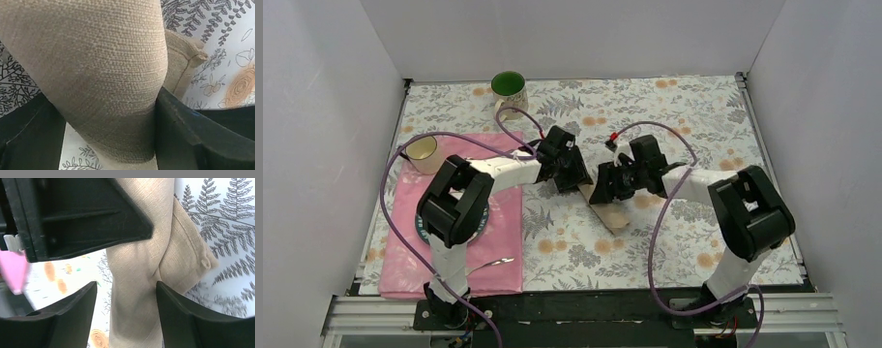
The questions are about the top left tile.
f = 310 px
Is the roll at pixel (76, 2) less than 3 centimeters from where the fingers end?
no
